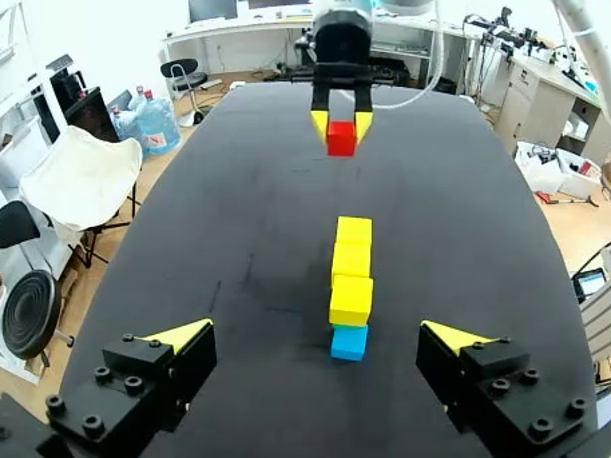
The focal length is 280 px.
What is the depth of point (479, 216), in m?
0.377
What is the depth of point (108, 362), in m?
0.060
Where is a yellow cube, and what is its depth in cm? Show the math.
Location: (350, 302)
Endpoints: (332, 298), (370, 303)
Apparent size = sqrt((370 - 332)**2 + (303 - 298)**2) = 38 px
Physical size ~ 2.9 cm
Distance from the camera = focal length * physical size / apparent size = 280 * 2.9 / 38 = 21.4 cm
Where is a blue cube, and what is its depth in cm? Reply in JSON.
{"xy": [350, 339], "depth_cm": 23.9}
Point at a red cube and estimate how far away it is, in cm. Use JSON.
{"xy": [342, 130], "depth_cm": 30.6}
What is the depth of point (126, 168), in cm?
108.7
